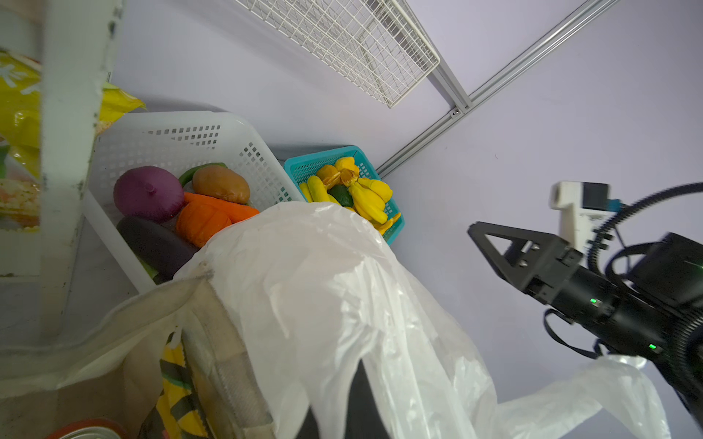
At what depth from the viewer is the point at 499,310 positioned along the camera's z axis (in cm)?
64.5

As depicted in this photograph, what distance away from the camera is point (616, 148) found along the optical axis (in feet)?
1.702

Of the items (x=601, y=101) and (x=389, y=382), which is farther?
(x=601, y=101)

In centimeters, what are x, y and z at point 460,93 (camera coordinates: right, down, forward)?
(29.1, -29.1, 62.2)

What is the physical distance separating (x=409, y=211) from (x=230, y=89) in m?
0.601

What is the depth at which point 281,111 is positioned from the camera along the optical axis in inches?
20.55

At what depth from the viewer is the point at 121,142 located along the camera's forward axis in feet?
0.993

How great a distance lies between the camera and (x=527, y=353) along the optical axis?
23.76 inches

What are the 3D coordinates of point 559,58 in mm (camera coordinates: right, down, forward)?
(511, -350, 584)

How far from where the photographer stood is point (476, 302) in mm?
680

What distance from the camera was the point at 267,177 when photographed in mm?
450

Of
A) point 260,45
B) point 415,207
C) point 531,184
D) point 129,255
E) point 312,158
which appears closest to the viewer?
point 129,255

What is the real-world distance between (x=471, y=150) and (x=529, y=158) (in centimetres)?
13.9

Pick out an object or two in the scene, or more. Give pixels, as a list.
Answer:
- film (323, 285)

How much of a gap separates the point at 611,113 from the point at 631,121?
0.119 ft

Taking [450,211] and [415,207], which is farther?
[415,207]

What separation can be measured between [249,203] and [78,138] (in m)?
0.391

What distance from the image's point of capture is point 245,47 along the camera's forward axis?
1.283 feet
